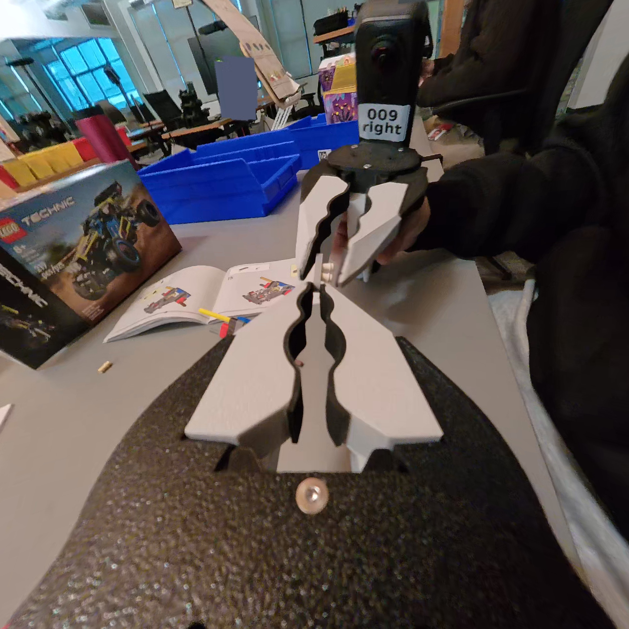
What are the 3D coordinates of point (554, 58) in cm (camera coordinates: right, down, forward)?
(65.8, -70.3, 72.4)

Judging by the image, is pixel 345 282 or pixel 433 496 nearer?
pixel 433 496

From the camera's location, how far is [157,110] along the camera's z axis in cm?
312.8

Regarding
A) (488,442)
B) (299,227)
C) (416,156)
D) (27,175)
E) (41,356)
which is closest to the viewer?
(488,442)

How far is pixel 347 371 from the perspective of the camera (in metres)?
0.082

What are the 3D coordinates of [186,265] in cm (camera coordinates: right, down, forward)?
(-20.0, -7.6, 41.3)

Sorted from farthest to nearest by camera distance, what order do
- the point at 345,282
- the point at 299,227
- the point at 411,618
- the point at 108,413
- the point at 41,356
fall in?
the point at 41,356
the point at 108,413
the point at 299,227
the point at 345,282
the point at 411,618

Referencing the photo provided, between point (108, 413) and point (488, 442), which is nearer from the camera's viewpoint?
point (488, 442)

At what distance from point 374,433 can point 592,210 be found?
13.36 inches

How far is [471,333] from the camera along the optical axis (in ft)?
0.715

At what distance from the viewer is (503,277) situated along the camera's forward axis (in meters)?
0.346

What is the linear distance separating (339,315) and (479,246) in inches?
9.48

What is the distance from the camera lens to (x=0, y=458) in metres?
0.220

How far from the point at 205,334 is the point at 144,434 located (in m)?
0.233

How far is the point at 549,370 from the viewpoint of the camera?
201 millimetres

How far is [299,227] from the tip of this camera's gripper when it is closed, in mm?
50

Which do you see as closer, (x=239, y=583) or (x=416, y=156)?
(x=239, y=583)

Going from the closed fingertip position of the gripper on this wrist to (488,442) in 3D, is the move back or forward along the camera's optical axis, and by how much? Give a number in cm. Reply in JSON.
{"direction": "back", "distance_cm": 8.9}

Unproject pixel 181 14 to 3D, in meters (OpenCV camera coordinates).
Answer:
(-2.525, -5.674, 4.992)

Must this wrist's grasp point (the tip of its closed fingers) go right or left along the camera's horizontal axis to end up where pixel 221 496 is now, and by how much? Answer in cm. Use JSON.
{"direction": "left", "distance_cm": 1.8}

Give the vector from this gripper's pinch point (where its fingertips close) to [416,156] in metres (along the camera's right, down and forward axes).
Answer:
(0.081, -0.111, 0.057)

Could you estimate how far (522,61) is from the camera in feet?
2.375

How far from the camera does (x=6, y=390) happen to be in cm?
28.2

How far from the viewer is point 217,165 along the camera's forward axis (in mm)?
433

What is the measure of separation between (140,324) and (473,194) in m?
0.372

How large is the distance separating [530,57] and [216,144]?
0.886 metres

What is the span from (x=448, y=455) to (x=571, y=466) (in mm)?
203
